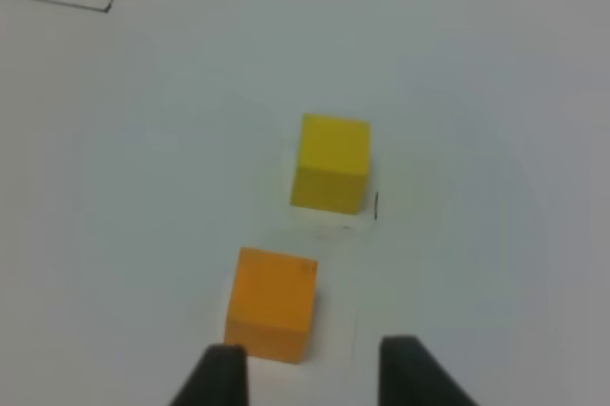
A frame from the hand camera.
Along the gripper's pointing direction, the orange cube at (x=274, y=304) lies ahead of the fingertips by 8.1 in.
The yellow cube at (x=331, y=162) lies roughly 11.6 in from the fingertips.
